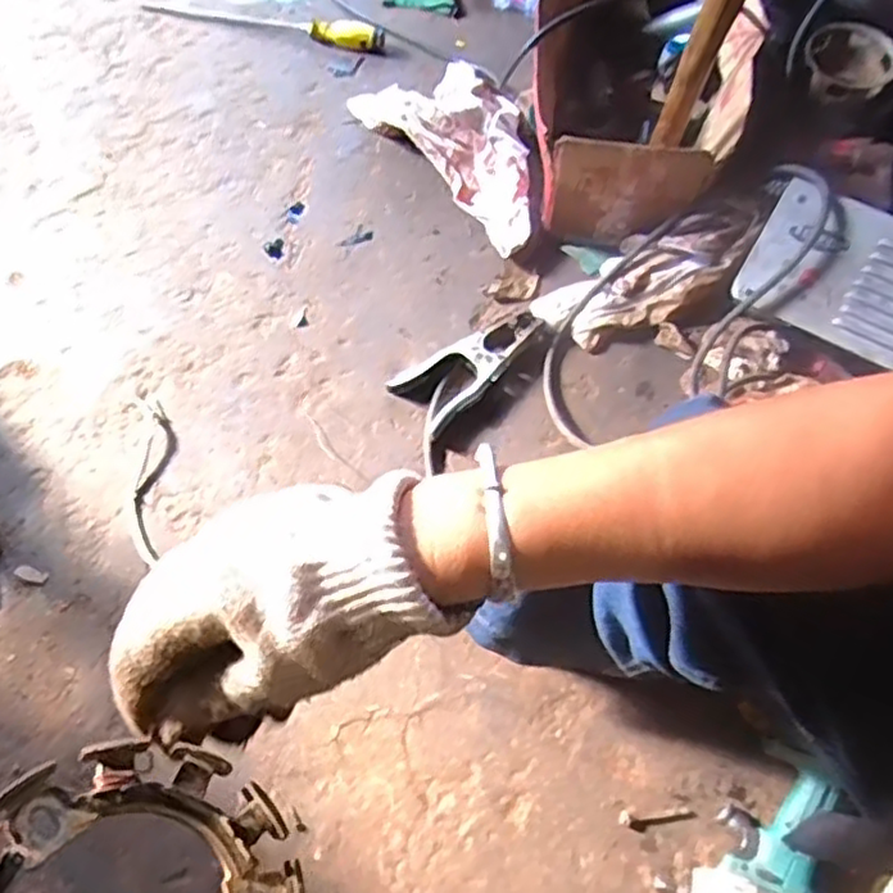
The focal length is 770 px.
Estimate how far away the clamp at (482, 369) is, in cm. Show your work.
Edges: (430, 428), (543, 321)
True size parallel to the image plane ≈ 18.5 cm
Size in the image = √((543 − 430)² + (428 − 321)²) = 156 px
Distance = focal length × true size / size in the image = 770 × 18.5 / 156 = 91.3 cm
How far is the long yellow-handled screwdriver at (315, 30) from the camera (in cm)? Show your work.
Edges: (141, 3), (383, 51)
True size parallel to the image plane ≈ 36.1 cm
Size in the image = √((383 − 141)² + (51 − 3)²) = 247 px
Distance = focal length × true size / size in the image = 770 × 36.1 / 247 = 112.5 cm
